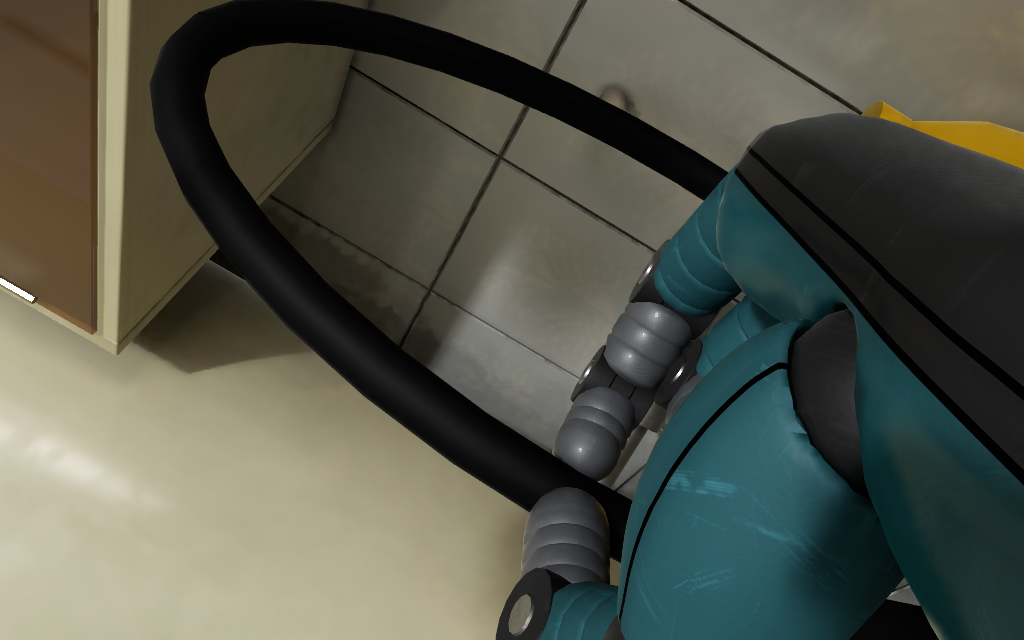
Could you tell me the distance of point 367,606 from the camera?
1.978 feet

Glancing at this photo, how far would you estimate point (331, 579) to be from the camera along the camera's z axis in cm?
60.3

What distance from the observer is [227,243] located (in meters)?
0.172

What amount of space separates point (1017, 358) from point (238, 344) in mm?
682

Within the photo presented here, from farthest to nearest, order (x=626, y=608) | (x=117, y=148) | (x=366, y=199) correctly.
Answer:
(x=366, y=199)
(x=117, y=148)
(x=626, y=608)

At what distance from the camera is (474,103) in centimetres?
68.5

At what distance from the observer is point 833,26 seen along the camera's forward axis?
1.783 ft

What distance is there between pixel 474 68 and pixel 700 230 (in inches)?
4.99

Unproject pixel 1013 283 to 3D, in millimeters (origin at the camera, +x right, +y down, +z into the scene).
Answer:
(40, -3, 68)

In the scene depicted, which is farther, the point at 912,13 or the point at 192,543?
the point at 192,543

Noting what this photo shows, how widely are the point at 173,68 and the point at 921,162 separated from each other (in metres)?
0.162

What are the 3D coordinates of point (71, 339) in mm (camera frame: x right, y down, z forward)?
(-325, 14, 625)

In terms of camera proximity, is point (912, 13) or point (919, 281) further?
point (912, 13)

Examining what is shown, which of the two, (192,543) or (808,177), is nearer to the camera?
(808,177)

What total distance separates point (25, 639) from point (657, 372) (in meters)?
0.551

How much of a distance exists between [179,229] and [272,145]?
0.376 ft

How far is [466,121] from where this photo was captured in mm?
701

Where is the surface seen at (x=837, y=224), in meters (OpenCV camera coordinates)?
(0.037, -0.011, 0.095)

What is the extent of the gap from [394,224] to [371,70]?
163mm

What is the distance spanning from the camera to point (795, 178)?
110 mm

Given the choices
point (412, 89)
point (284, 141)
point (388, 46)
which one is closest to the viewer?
point (388, 46)

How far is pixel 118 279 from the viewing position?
1.653 ft

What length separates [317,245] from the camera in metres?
0.880
